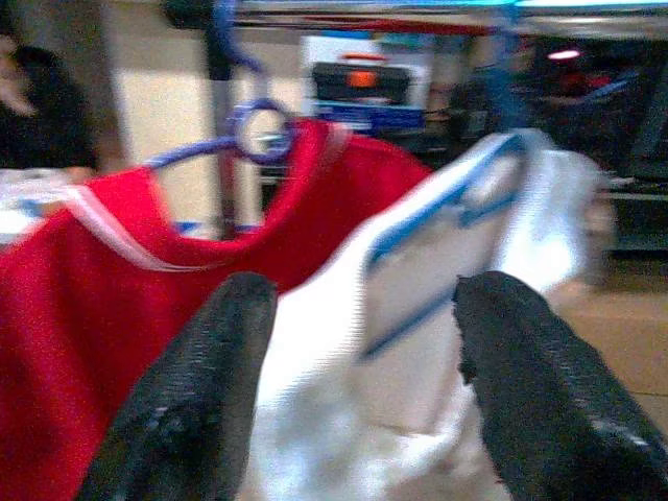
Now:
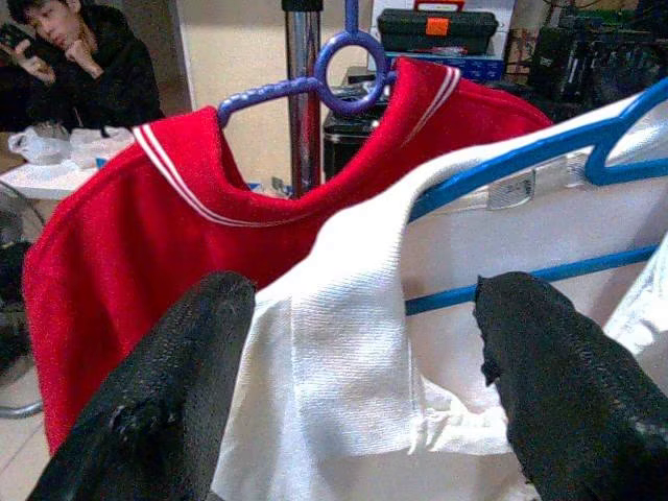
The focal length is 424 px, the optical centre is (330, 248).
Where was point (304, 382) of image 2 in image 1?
hidden
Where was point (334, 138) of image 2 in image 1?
[267, 181]
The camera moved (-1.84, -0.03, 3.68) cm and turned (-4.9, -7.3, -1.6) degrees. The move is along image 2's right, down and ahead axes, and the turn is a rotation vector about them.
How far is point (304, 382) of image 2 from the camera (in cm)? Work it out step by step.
Same point in image 1: hidden, so can't triangulate
Depth by eye ≈ 14.5 cm
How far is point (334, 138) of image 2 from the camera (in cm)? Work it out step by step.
Same point in image 1: (267, 181)
Lens distortion: small
With the camera's turn undone = (267, 181) rotated by (4.9, 7.3, 1.6) degrees = (323, 143)
Parallax in x = 323 − 334 = -11 px
Pixels from centre = 323 − 330 = -7 px
Depth = (focal length × move right − pixels from centre × move ahead) ÷ parallax = (424 × (-1.84) − (-7) × 3.68) ÷ (-11) = (-780.16 − (-25.76)) ÷ (-11) = -754.4 ÷ (-11) = 68.6 cm
